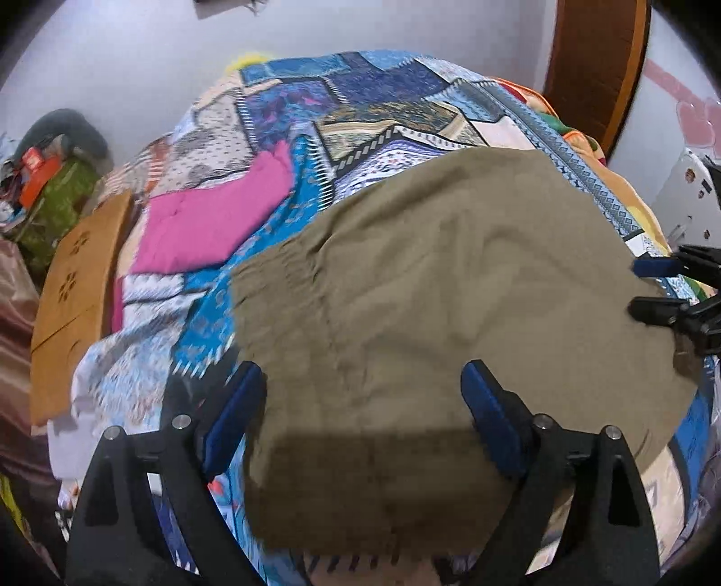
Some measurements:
The spot at pixel [495, 230] vs the spot at pixel [295, 119]: is the first one farther from the camera?
1: No
2: Yes
1
which is nearer, the spot at pixel [204, 213] or the spot at pixel [438, 445]
1: the spot at pixel [438, 445]
2: the spot at pixel [204, 213]
1
how about the spot at pixel [507, 316], is it farther than 11 inches from the camera
1: No
2: Yes
1
From where this photo was taken, how far away is the spot at pixel [230, 139]?
1: 5.4 inches
2: 9.6 inches
3: 17.1 inches
3
I want to know how far the spot at pixel [227, 306] is from the camera.
1: 9.2 inches
2: 6.5 inches
3: 13.0 inches
4: 18.4 inches
1
How far is it from the spot at pixel [295, 119] over to the spot at pixel [230, 139]?
1: 1.1 inches
2: 5.2 inches
3: 2.4 inches
2
Quick check: how far is the spot at pixel [507, 316] from the spot at pixel [227, 306]?
1: 8.8 inches
2: 3.0 inches
3: 1.7 inches
4: 5.1 inches
1
So how far is the spot at pixel [204, 213] from the spot at pixel [438, 445]?
1: 14.9 inches
2: 23.6 inches
1
